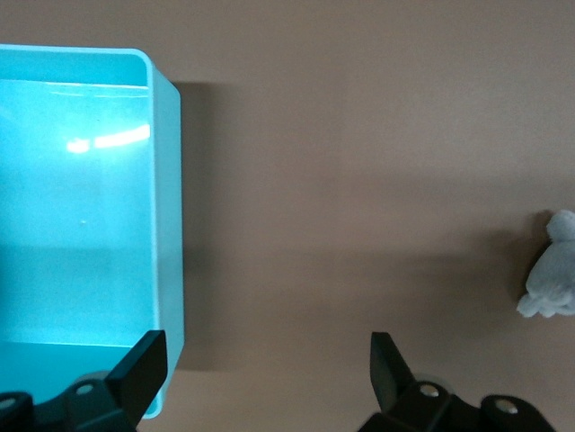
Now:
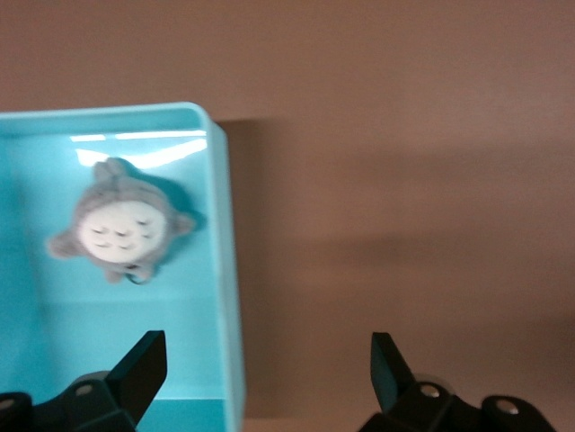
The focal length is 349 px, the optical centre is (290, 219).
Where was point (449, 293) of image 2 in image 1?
[379, 260]
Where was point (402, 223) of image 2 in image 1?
[338, 191]
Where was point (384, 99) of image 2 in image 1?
[328, 74]
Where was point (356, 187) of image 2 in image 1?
[298, 154]
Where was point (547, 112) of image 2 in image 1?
[472, 100]
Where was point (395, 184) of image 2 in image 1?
[334, 154]
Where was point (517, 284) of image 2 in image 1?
[440, 256]
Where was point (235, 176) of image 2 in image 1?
[187, 135]
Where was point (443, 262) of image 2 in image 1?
[374, 230]
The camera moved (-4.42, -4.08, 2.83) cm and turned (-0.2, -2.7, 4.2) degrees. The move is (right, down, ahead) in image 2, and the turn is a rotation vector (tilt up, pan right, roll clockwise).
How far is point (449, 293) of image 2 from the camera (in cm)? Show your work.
Same point in image 1: (379, 260)
Lens distortion: small
Without the rotation = (379, 260) rotated by (0.2, 2.7, -4.2) degrees = (399, 252)
Parallax in x = 399 - 449 = -50 px
Pixels from centre = 399 - 290 = 109 px
Depth = (focal length * move right - pixels from centre * move ahead) / parallax = (349 * (-4.42) - 109 * 2.83) / (-50) = (-1542.58 - 308.47) / (-50) = -1851.05 / (-50) = 37.0 cm
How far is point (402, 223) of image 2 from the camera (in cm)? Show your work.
Same point in image 1: (338, 191)
Lens distortion: small
Without the rotation = (338, 191) rotated by (0.2, 2.7, -4.2) degrees = (353, 185)
Parallax in x = 353 - 402 = -49 px
Pixels from centre = 353 - 290 = 63 px
Depth = (focal length * move right - pixels from centre * move ahead) / parallax = (349 * (-4.42) - 63 * 2.83) / (-49) = (-1542.58 - 178.29) / (-49) = -1720.87 / (-49) = 35.1 cm
